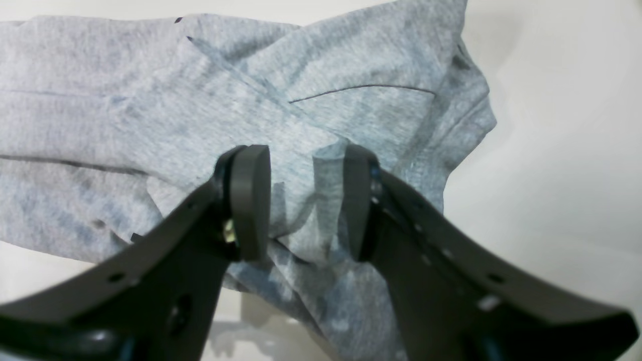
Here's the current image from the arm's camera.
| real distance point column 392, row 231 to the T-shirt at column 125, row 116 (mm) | 172 |
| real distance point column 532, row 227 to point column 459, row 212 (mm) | 50 |
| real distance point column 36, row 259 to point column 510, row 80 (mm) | 372 |
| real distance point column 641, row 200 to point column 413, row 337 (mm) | 227 |
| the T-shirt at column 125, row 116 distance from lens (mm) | 165 |
